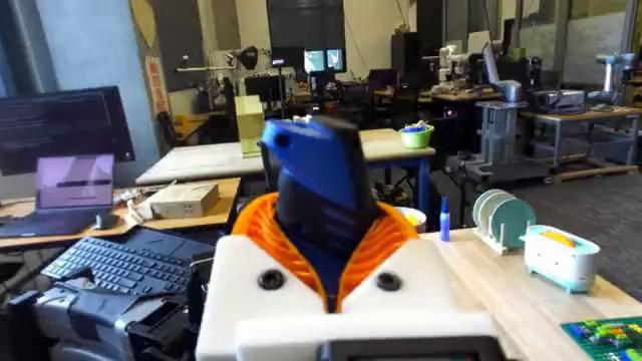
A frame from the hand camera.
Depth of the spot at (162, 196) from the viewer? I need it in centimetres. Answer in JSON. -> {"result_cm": 146.5}
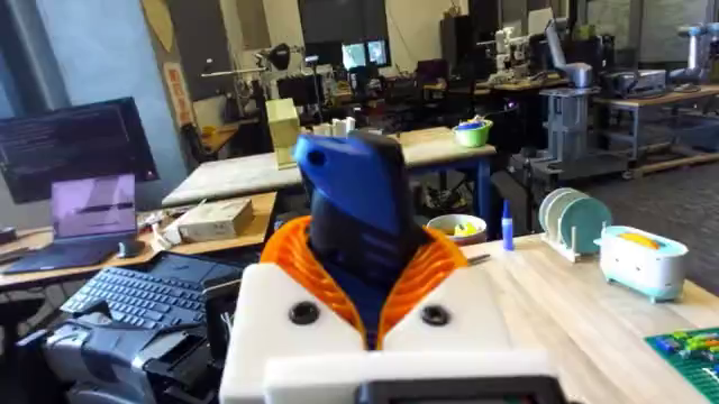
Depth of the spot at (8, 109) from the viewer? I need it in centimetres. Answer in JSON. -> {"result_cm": 231.9}
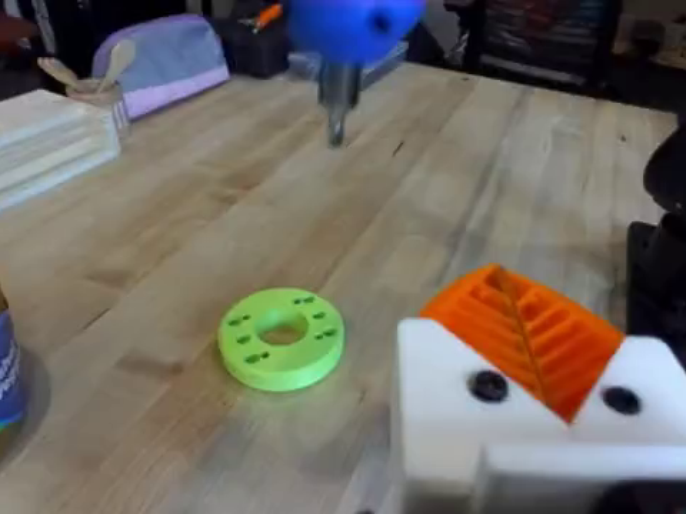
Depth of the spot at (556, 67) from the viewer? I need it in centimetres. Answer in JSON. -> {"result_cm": 175.1}
